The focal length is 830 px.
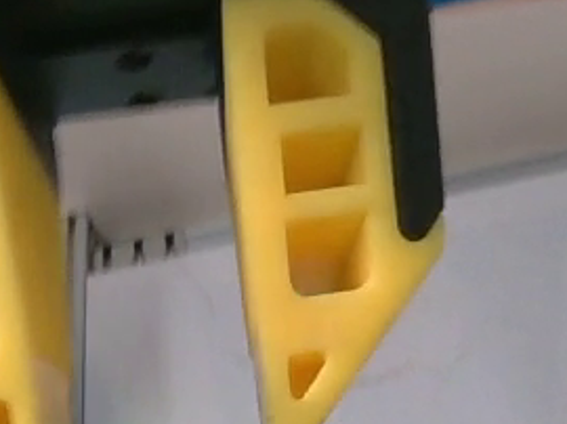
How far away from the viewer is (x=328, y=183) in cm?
11.4

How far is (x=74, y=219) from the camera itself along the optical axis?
78.5 cm

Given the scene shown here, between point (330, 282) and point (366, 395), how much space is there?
448 mm

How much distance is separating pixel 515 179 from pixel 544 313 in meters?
0.184

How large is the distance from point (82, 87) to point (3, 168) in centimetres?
4.8

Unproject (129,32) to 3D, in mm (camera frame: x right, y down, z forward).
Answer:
(-26, -30, 140)

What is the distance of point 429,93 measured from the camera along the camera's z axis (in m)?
0.108

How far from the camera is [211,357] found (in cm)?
59.5

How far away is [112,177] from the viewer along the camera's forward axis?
77.7 cm

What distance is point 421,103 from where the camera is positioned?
0.108 meters

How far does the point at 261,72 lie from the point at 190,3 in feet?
0.118

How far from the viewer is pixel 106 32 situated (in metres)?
0.139

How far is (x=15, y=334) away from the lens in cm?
10.0

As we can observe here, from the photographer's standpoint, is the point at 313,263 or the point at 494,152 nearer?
the point at 313,263

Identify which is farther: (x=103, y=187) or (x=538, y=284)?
(x=103, y=187)

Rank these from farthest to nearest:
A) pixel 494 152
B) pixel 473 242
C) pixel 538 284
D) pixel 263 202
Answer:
pixel 494 152 > pixel 473 242 > pixel 538 284 > pixel 263 202

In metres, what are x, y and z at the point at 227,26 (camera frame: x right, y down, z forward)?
(-0.007, -0.023, 0.105)

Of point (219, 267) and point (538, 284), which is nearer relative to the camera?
point (538, 284)

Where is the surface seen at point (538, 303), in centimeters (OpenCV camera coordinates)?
(18.3, 6.6, 60.0)

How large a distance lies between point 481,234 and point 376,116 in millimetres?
593

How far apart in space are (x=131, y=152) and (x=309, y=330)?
0.683m

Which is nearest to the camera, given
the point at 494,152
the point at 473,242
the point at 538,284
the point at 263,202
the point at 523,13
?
the point at 263,202

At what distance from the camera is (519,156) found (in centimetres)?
85.4
